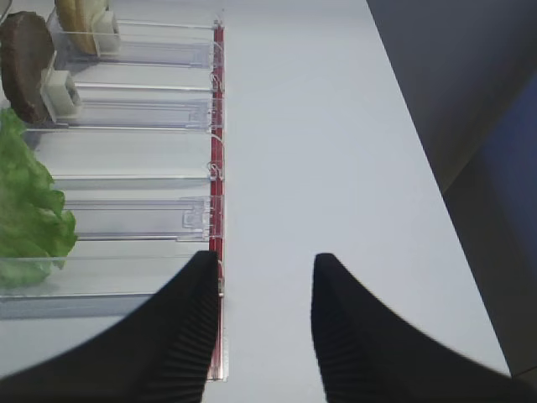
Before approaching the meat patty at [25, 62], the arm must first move 18.4 cm left and 4.2 cm up.
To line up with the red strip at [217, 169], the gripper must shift left.
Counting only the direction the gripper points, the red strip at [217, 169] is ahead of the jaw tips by 24.0 cm.
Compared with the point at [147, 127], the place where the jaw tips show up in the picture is lower.
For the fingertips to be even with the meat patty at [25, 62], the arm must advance 22.2 cm.
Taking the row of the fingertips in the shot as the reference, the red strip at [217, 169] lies above it.
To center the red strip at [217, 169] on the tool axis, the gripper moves 4.5 cm left and 4.9 cm down.
